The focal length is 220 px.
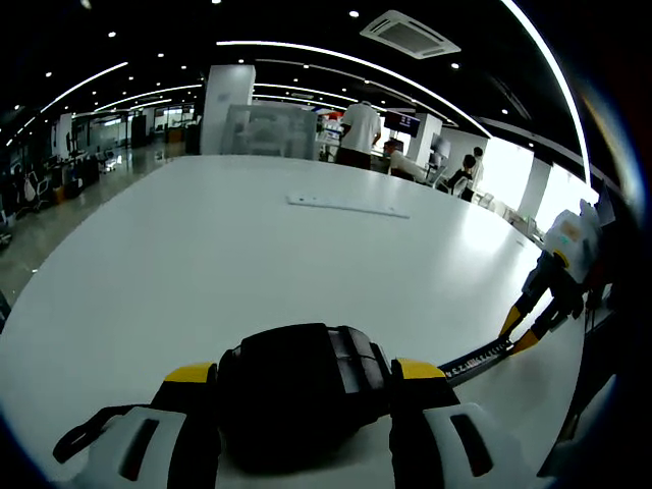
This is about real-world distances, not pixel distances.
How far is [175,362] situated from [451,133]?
24.582 feet

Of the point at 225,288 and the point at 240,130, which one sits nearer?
the point at 225,288

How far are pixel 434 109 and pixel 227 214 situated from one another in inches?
256.98

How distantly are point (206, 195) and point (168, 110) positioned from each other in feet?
20.453

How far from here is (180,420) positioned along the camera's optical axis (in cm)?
4.6

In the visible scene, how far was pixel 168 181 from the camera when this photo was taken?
420mm

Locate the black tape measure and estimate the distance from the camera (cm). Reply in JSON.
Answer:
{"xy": [295, 418], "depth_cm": 6.1}

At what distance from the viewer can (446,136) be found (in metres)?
5.050

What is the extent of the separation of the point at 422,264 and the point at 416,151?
19.666ft

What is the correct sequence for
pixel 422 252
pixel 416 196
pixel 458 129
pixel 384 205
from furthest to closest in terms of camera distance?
pixel 458 129 > pixel 416 196 > pixel 384 205 > pixel 422 252

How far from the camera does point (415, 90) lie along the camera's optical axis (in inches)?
149.56

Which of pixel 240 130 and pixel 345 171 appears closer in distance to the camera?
pixel 345 171

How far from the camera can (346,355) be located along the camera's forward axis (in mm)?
73

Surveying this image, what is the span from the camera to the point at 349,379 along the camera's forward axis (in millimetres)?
66

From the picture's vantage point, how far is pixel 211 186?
0.418 meters

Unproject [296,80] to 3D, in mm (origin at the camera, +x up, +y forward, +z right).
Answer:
(5117, 4708, -564)

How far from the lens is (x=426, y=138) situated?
4761mm

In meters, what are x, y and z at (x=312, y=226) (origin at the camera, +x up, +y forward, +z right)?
(0.048, 0.334, -0.007)
